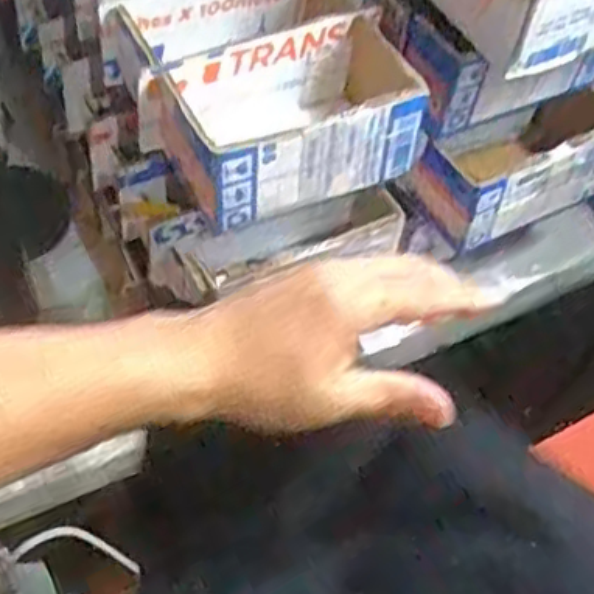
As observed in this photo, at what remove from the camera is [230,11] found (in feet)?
2.180

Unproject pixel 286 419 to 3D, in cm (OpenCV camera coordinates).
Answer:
(-0.5, 5.7, 42.1)

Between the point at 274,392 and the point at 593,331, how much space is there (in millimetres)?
574

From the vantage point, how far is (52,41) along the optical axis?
0.770 m

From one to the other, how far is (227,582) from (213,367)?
0.160 m

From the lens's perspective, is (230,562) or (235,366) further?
(230,562)

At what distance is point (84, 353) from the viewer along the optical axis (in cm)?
39.1

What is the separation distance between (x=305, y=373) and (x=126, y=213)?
291 mm

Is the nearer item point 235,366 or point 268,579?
point 235,366

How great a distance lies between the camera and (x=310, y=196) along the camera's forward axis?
59.7 centimetres

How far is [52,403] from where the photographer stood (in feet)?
1.241

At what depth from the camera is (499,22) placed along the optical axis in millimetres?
589

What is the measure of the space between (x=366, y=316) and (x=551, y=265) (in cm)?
45.3

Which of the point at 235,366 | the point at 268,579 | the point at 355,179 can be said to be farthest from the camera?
the point at 355,179

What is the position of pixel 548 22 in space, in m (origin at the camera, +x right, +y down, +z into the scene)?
(0.157, -0.172, 0.569)

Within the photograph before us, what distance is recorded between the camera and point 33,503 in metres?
0.656

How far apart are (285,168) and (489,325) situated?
12.34 inches

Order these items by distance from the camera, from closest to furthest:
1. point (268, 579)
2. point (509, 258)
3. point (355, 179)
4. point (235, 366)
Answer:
point (235, 366)
point (268, 579)
point (355, 179)
point (509, 258)

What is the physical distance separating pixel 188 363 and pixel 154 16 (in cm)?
33.0

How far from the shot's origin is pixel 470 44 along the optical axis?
0.610m

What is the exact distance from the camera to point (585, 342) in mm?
902

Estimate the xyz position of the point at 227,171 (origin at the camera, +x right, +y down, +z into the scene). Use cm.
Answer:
(-4.2, -7.6, 54.0)
